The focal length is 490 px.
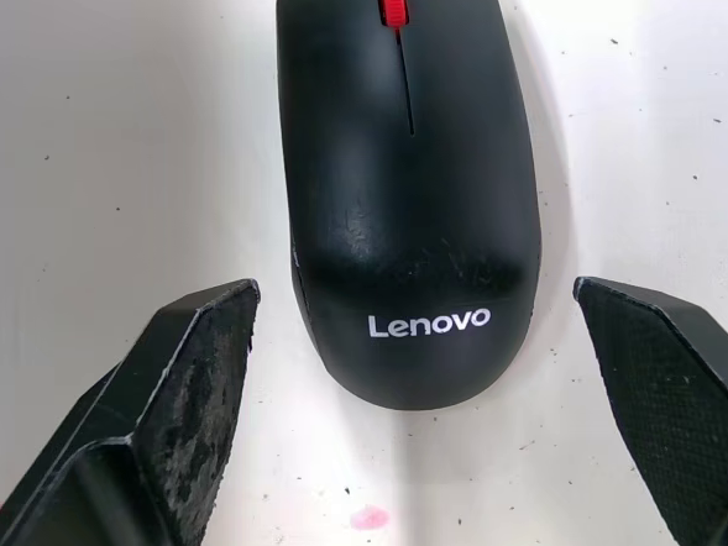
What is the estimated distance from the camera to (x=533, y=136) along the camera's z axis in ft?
0.422

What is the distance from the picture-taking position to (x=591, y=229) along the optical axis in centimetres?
12.5

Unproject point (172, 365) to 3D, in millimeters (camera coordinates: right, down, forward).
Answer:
(-25, 12, 64)

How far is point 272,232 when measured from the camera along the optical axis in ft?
0.412

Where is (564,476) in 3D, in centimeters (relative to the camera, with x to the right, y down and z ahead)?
(4.9, 5.0, 11.9)

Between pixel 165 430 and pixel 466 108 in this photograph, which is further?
pixel 466 108

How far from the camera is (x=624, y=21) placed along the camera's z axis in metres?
0.131

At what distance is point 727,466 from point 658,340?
0.019 metres

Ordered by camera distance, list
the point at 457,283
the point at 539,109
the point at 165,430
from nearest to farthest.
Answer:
1. the point at 165,430
2. the point at 457,283
3. the point at 539,109

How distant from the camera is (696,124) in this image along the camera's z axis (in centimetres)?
12.8

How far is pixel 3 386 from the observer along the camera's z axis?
0.393 ft

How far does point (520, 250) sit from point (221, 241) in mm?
73

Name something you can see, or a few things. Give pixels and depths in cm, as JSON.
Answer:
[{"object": "red scroll wheel", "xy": [392, 1], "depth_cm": 11.2}, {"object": "mouse cover", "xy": [408, 218], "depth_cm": 10.2}]

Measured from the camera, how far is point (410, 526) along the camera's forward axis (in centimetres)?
11.9

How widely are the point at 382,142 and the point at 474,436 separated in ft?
0.244

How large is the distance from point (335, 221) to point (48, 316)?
0.078 m

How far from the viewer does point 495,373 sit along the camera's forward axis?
4.21 inches

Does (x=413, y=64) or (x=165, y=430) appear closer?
(x=165, y=430)
